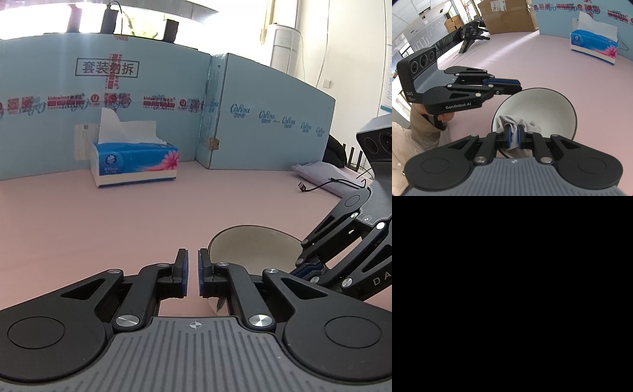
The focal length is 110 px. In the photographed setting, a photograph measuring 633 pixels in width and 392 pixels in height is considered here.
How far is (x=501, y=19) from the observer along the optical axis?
58.2 centimetres

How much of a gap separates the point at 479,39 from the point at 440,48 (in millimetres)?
1703

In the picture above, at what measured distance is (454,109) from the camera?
0.417 feet

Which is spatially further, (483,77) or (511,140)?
(483,77)

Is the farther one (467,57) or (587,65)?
(467,57)

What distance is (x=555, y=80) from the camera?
0.813ft

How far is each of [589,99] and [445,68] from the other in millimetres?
716

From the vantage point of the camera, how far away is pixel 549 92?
15.6 cm

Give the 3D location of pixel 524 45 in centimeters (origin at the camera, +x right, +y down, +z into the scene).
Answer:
(4.4, -22.2, 42.3)

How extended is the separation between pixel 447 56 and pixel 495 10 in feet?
1.86

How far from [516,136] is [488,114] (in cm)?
14.4

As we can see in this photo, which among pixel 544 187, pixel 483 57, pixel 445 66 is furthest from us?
pixel 445 66

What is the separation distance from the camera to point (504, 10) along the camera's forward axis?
50.7 cm

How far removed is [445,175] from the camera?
0.04m

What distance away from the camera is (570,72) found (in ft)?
0.82

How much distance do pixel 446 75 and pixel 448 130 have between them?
150mm

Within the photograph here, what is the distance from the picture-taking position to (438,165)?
0.04 metres

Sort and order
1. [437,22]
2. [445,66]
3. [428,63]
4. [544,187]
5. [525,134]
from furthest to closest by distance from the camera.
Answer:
[437,22], [445,66], [428,63], [525,134], [544,187]

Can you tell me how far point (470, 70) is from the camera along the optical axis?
0.20 meters

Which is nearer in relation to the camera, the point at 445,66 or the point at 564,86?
the point at 564,86

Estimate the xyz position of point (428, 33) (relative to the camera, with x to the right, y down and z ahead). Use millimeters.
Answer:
(-3602, -2822, 3053)

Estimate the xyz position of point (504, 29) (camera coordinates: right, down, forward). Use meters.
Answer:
(-0.059, -0.471, 0.644)

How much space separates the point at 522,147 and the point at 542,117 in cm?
7.8
